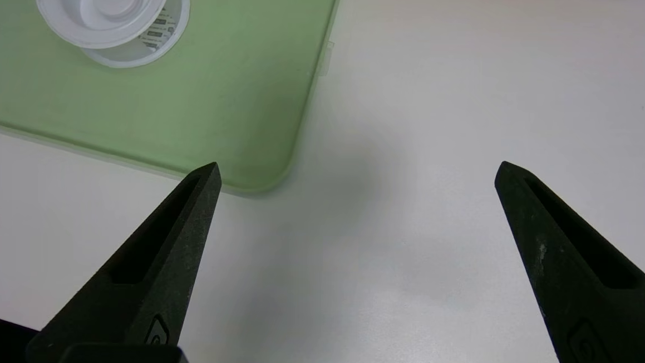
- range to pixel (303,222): 0.278 m.
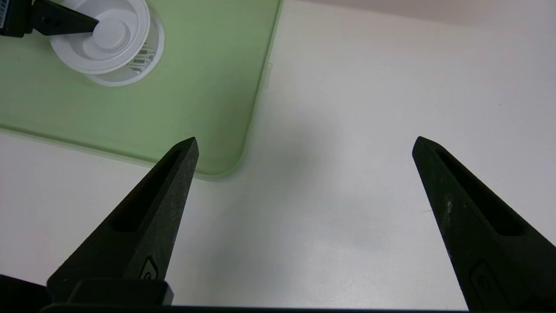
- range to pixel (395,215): 0.282 m.
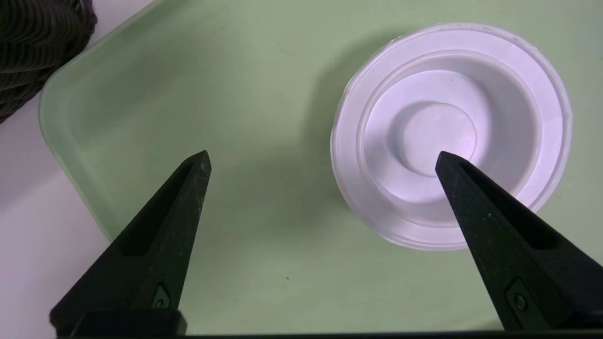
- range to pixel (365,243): 0.185 m.
